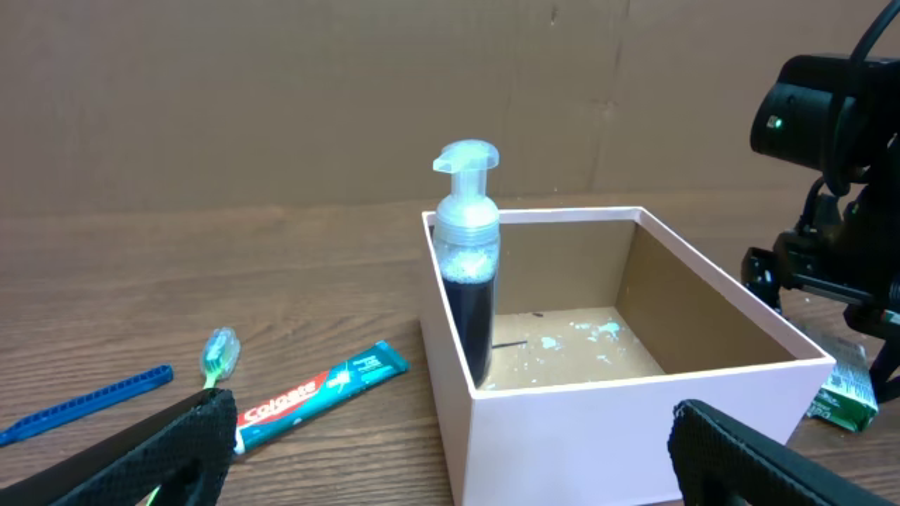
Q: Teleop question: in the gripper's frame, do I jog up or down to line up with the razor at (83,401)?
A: down
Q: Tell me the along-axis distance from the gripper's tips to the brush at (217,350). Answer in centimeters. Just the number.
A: 19.0
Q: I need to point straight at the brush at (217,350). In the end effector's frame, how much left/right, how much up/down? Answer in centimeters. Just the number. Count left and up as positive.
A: [+16.6, -13.2]
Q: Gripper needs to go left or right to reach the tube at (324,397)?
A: left
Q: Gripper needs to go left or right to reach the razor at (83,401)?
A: left
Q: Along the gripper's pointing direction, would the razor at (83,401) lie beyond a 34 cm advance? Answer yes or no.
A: No
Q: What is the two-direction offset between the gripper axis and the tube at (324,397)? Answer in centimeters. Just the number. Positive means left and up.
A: [+8.3, -14.3]
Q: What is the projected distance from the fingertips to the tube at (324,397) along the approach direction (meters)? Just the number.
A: 0.156
